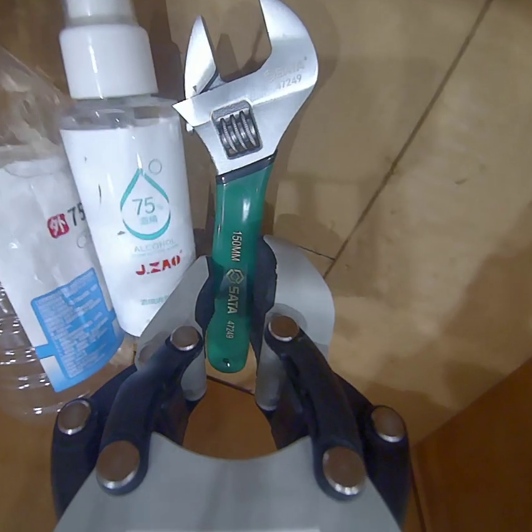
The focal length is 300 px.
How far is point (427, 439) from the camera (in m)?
0.182
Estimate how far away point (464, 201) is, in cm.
11.5
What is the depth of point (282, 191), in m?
0.125
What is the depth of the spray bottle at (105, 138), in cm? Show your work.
Physical size ≈ 3.7 cm
Opposite edges: (66, 150), (178, 117)
Size in pixels = √((178 − 66)² + (150 − 117)²) = 117 px
Distance from the camera = focal length × physical size / size in pixels = 300 × 3.7 / 117 = 9.5 cm
